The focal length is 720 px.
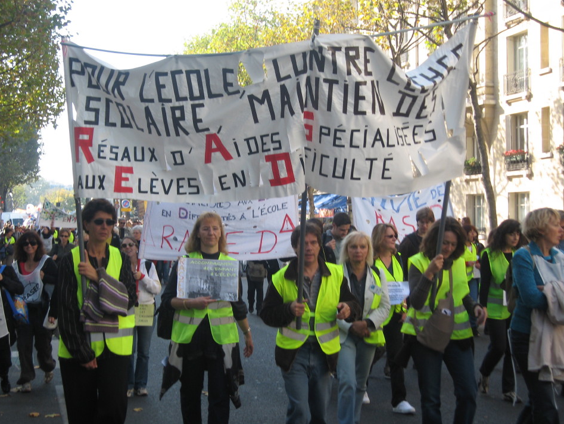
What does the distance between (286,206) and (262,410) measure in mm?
3415

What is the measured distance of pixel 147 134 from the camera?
179 inches

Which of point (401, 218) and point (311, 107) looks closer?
point (311, 107)

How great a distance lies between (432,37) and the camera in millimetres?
20740

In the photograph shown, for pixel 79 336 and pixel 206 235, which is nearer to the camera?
pixel 79 336

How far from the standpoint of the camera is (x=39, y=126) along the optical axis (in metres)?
27.8

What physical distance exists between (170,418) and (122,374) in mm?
2229

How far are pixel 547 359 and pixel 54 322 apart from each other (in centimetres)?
408

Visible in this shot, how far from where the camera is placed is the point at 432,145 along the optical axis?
4.71 m

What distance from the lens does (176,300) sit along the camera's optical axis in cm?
508

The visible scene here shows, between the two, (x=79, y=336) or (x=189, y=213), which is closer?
(x=79, y=336)

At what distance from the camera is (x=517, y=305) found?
5070 mm

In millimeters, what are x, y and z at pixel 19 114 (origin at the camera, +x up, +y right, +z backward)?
(3169, -8522, -23384)

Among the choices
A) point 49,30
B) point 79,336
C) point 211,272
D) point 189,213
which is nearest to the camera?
point 79,336

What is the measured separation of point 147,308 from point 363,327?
110 inches

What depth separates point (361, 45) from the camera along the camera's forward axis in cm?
457

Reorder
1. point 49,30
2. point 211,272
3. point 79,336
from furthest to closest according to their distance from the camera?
1. point 49,30
2. point 211,272
3. point 79,336

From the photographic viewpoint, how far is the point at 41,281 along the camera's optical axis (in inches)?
306

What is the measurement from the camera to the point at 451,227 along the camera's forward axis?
5.24m

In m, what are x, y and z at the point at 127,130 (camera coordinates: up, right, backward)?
(0.51, -0.98, -4.55)

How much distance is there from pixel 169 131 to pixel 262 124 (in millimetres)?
591

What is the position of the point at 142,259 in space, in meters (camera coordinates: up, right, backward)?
(-0.52, -1.51, -7.80)

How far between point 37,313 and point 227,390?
3684 mm
